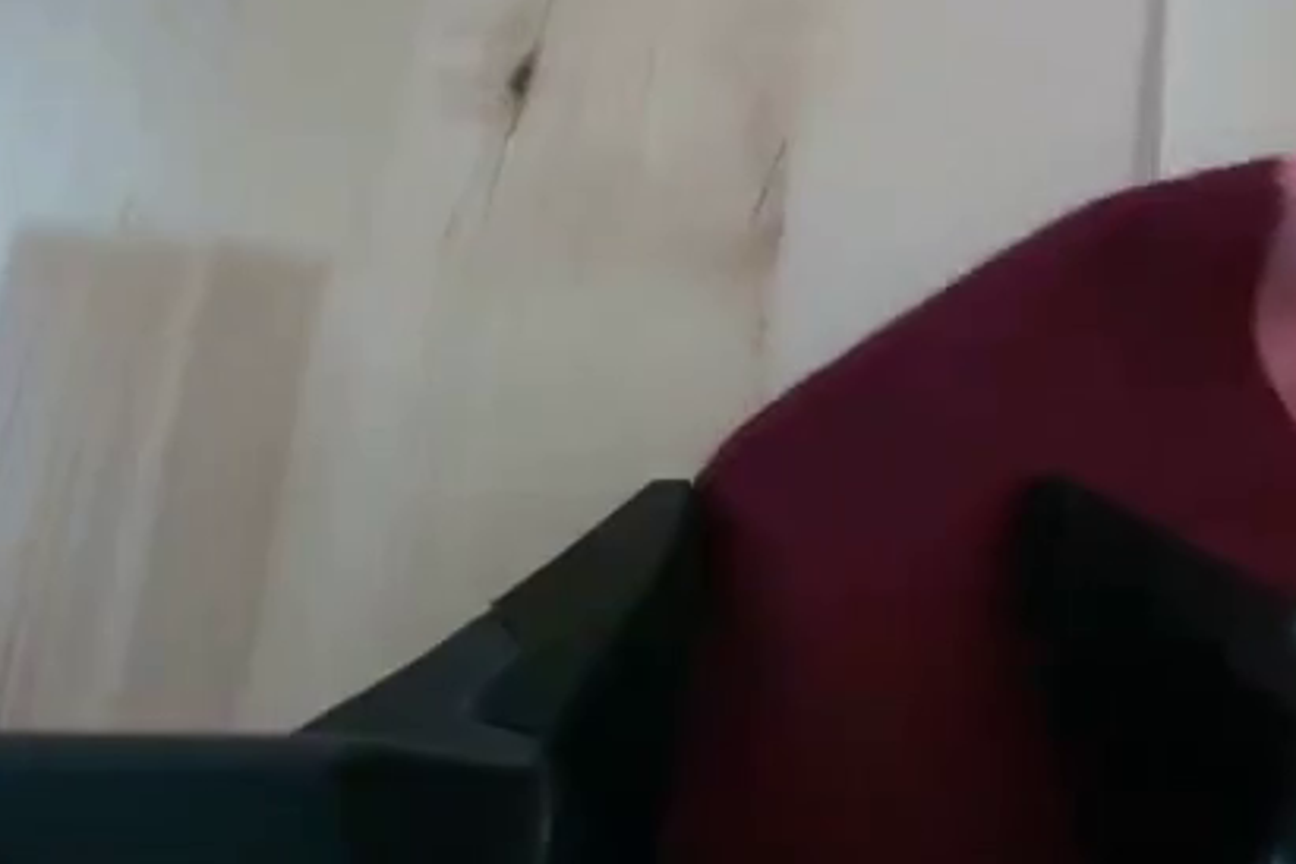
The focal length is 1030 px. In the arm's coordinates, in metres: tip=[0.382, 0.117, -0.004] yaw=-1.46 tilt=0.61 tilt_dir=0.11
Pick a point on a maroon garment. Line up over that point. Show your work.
Maroon garment: pixel (875, 793)
Spot straight below the gripper: (856, 530)
Gap right in the picture ~ 0.001 m
Gap up in the picture ~ -0.026 m
Picture right, in the arm's axes = (cos(yaw), sin(yaw)) = (cos(-1.46), sin(-1.46)) = (0.111, -0.994)
Picture up, in the arm's axes = (-sin(yaw), cos(yaw)) = (0.994, 0.111)
Move = gap right * picture right + gap up * picture up = 0.001 * (0.111, -0.994) + (-0.026) * (0.994, 0.111) = (-0.026, -0.004) m
Goal = tip + move = (0.382, 0.117) + (-0.026, -0.004) = (0.356, 0.113) m
Distance to move = sqrt((-0.026)**2 + (-0.004)**2) = 0.026 m
Already lined up (within 0.02 m)? 0.026 >= 0.02, so no
